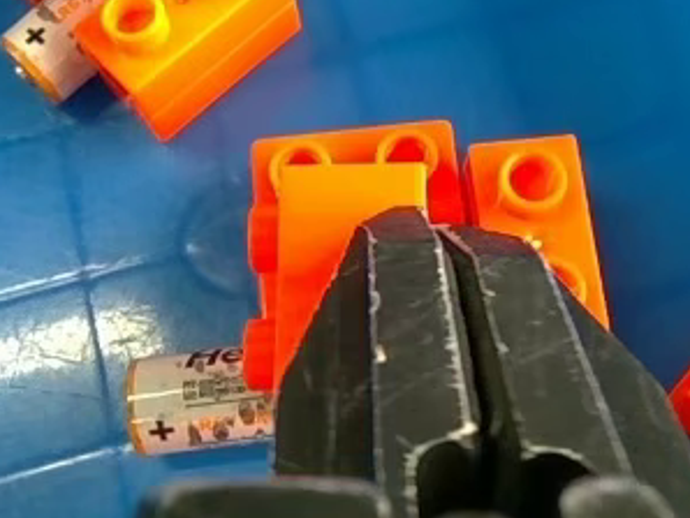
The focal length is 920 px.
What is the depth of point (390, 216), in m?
0.105
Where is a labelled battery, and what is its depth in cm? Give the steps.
Location: (202, 391)
Edges: (192, 353), (203, 447)
Size in the image = √((203 - 192)² + (447 - 353)²) = 95 px
Actual size ≈ 1.3 cm
Depth = focal length × actual size / size in the image = 920 × 1.3 / 95 = 12.6 cm
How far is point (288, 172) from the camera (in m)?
0.113
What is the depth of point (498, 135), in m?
0.147
